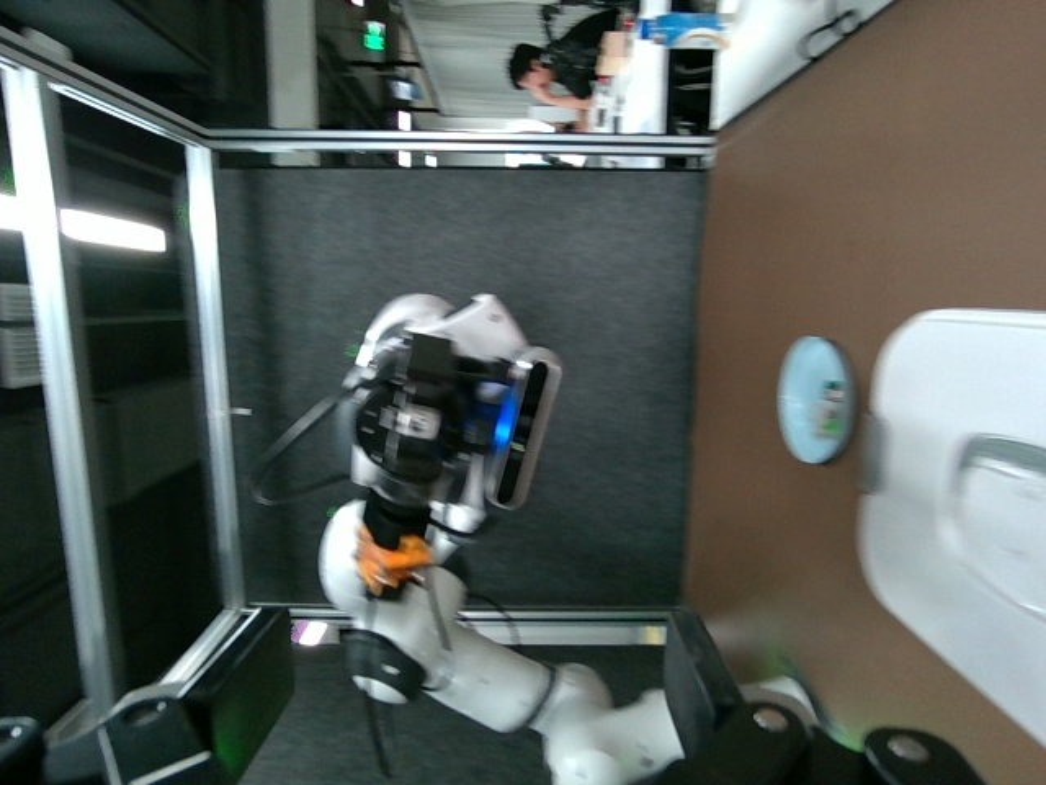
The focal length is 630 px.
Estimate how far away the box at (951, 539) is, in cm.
42.1
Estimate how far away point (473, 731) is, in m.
1.327
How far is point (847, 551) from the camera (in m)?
0.845
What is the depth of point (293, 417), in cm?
161.2
